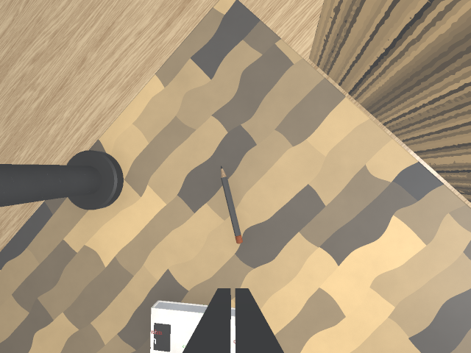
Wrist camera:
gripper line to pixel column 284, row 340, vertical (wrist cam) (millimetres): 190 down
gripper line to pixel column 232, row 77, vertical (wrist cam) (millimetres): 178 up
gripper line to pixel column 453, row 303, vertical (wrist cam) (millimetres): 119 down
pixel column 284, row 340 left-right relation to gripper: right
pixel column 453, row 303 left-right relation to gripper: right
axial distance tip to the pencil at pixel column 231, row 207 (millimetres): 234
